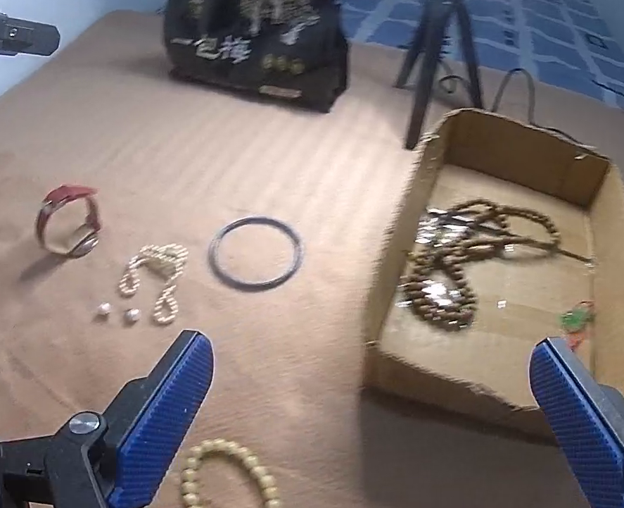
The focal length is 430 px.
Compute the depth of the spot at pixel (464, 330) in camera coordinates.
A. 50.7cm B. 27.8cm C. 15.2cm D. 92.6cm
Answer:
B.
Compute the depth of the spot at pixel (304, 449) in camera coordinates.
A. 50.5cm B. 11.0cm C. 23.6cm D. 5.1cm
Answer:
C.
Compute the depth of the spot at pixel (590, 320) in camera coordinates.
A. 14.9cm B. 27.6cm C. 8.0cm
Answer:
B.
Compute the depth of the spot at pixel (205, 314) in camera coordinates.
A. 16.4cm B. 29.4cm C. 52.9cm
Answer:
B.
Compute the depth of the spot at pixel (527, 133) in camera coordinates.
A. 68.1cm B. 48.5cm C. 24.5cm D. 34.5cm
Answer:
D.
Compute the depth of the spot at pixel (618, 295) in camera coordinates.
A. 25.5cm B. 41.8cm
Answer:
A.
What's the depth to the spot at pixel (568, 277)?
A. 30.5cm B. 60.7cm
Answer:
A.
